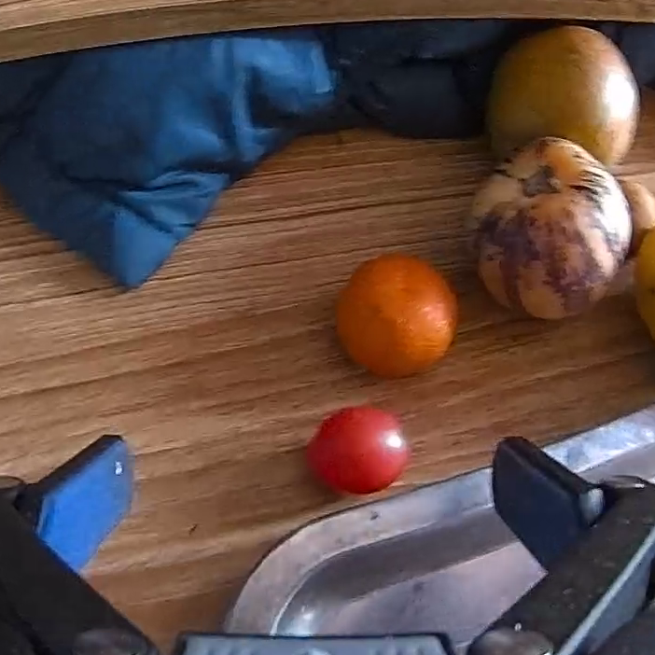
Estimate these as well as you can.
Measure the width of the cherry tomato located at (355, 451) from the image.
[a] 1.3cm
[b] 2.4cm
[b]

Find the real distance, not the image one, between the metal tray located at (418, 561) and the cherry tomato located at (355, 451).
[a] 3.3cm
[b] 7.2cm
[a]

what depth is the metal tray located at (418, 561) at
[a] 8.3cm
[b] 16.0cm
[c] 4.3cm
[b]

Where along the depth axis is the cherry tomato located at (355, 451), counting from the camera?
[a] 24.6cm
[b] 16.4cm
[b]

